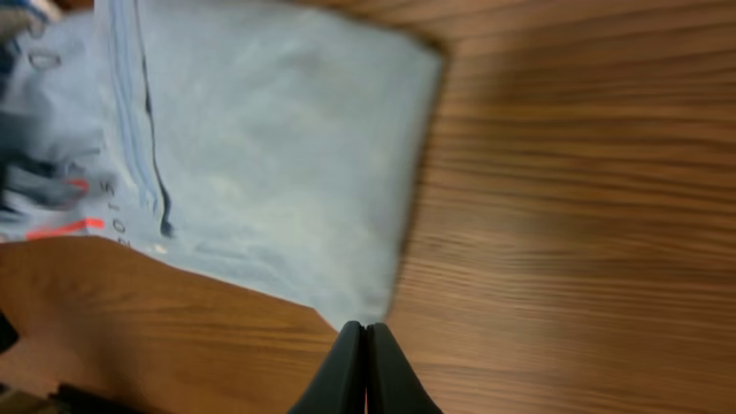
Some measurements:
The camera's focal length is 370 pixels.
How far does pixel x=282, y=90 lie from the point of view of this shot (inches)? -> 7.9 inches
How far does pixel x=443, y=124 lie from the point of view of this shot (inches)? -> 7.1 inches
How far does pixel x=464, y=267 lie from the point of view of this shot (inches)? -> 8.4 inches
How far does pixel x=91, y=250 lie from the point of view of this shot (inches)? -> 13.3 inches
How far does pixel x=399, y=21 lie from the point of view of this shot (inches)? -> 6.5 inches
